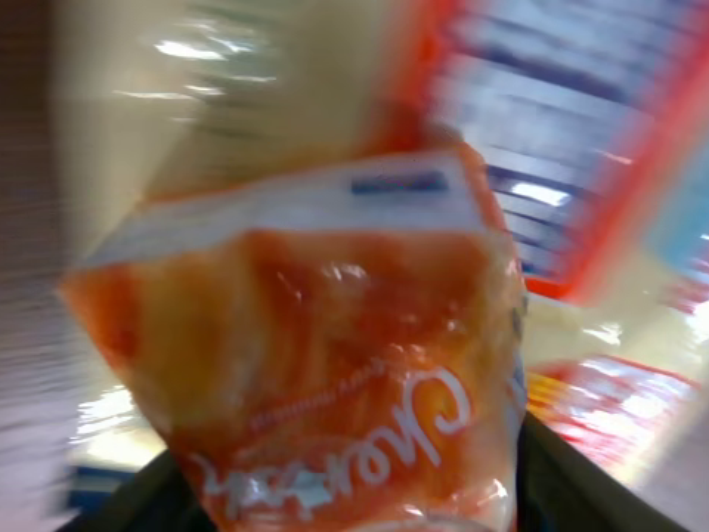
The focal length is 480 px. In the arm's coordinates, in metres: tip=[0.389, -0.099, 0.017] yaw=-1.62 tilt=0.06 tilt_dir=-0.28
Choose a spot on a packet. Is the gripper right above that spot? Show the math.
Packet: pixel (297, 303)
Where the gripper would land: (366, 361)
Offset right in the picture: about -0.010 m
Offset up in the picture: about 0.037 m
Picture right, in the arm's axes = (cos(yaw), sin(yaw)) = (cos(-1.62), sin(-1.62)) = (-0.049, -0.999)
Picture up, in the arm's axes = (-sin(yaw), cos(yaw)) = (0.999, -0.049)
Move = offset right * picture right + offset up * picture up = -0.010 * (-0.049, -0.999) + 0.037 * (0.999, -0.049) = (0.037, 0.008) m
New position = tip + move = (0.389, -0.099) + (0.037, 0.008) = (0.426, -0.091) m
Length of the move = sqrt(0.037^2 + 0.008^2) = 0.038 m
Lined up (within 0.02 m)? 0.038 >= 0.02, so no
